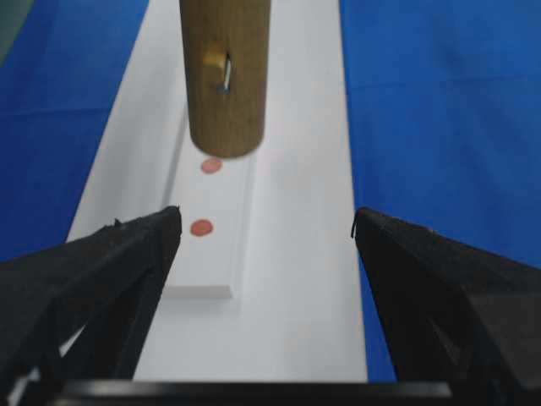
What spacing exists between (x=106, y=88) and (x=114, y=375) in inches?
19.07

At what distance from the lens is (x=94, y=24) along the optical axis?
647 millimetres

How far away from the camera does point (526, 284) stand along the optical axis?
0.095 m

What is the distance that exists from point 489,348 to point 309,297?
11.43 inches

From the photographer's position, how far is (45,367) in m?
0.089

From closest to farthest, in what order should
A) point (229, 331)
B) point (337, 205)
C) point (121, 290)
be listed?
point (121, 290)
point (229, 331)
point (337, 205)

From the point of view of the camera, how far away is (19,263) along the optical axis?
0.107 m

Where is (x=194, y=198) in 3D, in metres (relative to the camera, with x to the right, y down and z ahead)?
(-0.053, -0.001, 0.425)

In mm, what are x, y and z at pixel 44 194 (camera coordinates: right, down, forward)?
(-191, -5, 473)

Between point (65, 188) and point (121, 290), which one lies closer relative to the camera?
point (121, 290)

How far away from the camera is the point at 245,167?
1.457 ft

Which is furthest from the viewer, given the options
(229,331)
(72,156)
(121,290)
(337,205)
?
(72,156)

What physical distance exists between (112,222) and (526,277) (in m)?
0.383

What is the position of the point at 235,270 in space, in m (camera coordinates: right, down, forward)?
(-0.019, 0.050, 0.383)

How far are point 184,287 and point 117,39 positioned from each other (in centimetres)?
36.6

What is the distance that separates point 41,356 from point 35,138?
1.569 feet

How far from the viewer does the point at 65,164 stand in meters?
0.495

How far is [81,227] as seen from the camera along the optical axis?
443mm

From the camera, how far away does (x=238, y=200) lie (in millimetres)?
419

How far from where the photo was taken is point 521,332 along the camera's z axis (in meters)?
0.088

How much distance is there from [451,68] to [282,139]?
186mm

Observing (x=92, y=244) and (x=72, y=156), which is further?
(x=72, y=156)

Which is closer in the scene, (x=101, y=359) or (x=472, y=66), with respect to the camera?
(x=101, y=359)
